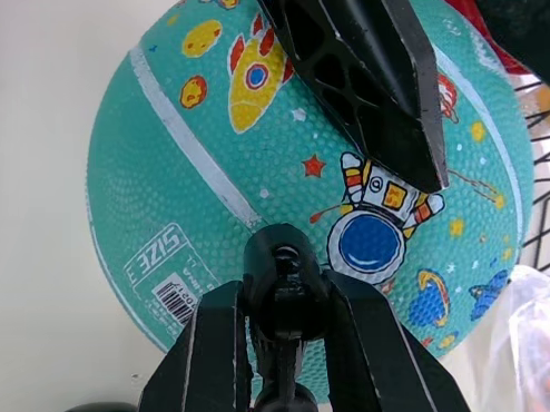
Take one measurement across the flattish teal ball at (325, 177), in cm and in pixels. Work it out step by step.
Physical size: about 13.6 cm
Opposite edges: (88, 177), (532, 177)
Apparent size = 532 - 88 = 444 px
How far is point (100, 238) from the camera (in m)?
0.14
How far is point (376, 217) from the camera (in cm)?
11.0
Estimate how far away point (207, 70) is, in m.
0.11
